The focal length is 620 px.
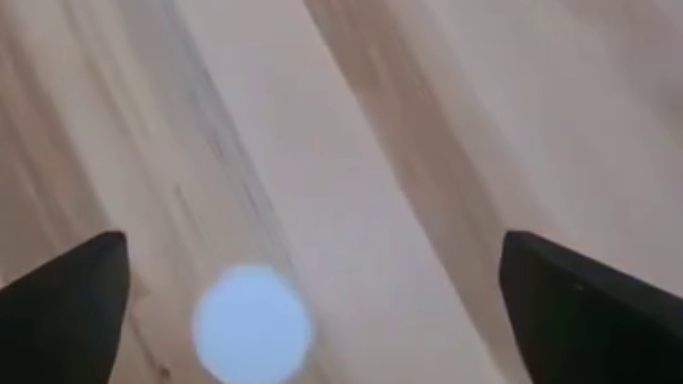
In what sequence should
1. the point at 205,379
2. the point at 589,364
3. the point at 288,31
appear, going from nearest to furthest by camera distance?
the point at 589,364
the point at 205,379
the point at 288,31

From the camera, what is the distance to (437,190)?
0.220 metres

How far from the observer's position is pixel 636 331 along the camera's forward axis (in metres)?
0.078

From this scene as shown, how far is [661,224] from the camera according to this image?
0.773 feet

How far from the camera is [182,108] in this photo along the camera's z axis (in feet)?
0.679

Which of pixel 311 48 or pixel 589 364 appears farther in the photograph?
pixel 311 48

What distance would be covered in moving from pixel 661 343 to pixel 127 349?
154 mm

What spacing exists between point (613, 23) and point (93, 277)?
235 millimetres

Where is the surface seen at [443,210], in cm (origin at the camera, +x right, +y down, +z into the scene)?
(3.4, 0.6, 21.9)

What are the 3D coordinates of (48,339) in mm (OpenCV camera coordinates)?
(-35, 18, 70)

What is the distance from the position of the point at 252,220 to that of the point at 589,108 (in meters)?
0.133

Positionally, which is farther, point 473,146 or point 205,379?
point 473,146

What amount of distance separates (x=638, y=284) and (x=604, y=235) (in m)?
0.152

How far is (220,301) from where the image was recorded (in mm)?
195

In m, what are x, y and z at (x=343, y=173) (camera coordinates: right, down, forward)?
(0.000, -0.007, 0.214)

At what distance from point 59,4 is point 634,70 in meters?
0.219

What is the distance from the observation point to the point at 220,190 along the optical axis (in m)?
0.203

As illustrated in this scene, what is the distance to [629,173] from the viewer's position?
0.238 meters

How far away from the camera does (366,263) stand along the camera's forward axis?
20.8cm

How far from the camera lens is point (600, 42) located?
9.84 inches

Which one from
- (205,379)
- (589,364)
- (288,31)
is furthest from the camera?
(288,31)

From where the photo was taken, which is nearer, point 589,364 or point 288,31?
point 589,364
